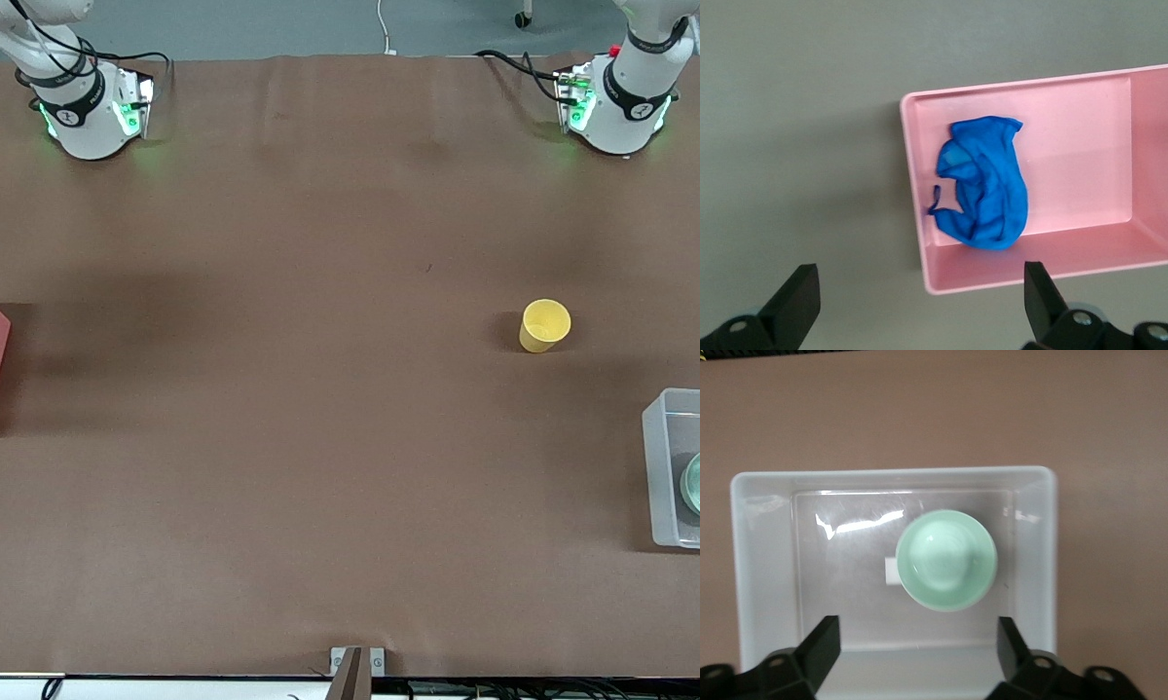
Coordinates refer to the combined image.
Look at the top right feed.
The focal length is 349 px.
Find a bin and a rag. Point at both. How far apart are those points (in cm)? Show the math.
Bin: at (1158, 104), depth ≈ 43.4 cm
Rag: at (985, 180), depth ≈ 46.2 cm
Offset in the image plane ≈ 23.7 cm
Depth offset = 46.2 − 43.4 = 2.8 cm
Total distance = √(offset in the image plane² + depth offset²) = √(23.7² + 2.8²) = 23.9 cm
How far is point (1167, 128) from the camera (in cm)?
42.5
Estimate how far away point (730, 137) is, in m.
0.471
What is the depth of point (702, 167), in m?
0.477
